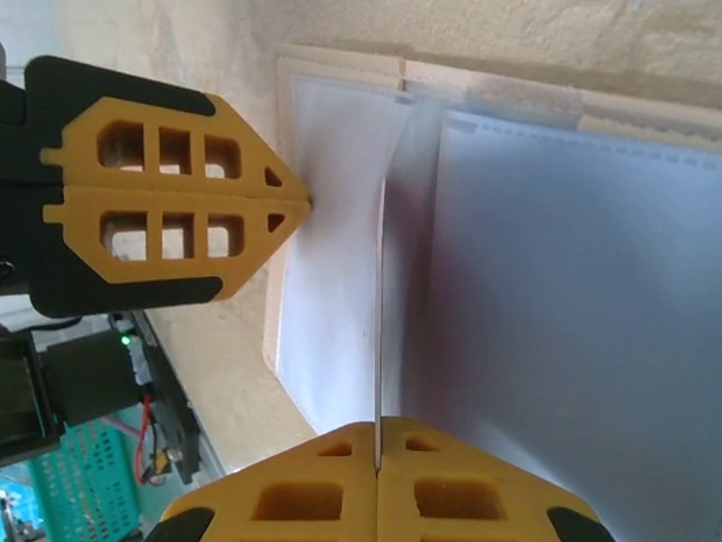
From the camera, how far is point [549, 236]?
Answer:
8.8 cm
need distance point [579, 383] to point [511, 268]
Answer:
2.2 cm
How far back from the lens is point [613, 296]?
Answer:
8.1 cm
between point [684, 221] and point [451, 157] which is further from camera
Answer:
point [451, 157]
Depth of point [511, 268] from the viewer?
Answer:
9.5 cm
